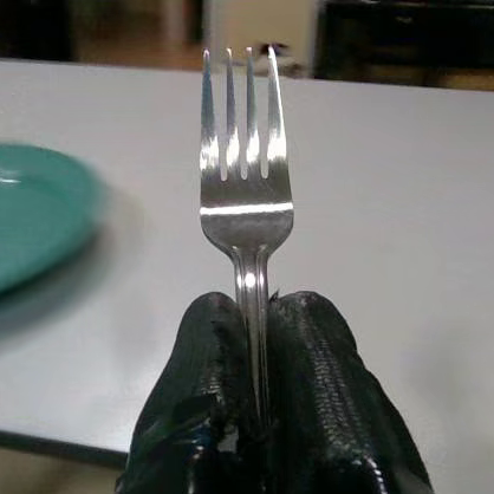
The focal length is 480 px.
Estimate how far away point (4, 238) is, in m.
0.310
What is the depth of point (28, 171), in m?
0.359
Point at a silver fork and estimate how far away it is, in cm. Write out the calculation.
Position in the image: (247, 209)
Edge pixels: (208, 239), (285, 239)
Apparent size = 285 - 208 = 77 px
Actual size ≈ 1.9 cm
Distance = focal length * actual size / apparent size = 480 * 1.9 / 77 = 11.8 cm
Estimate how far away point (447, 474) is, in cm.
19.0
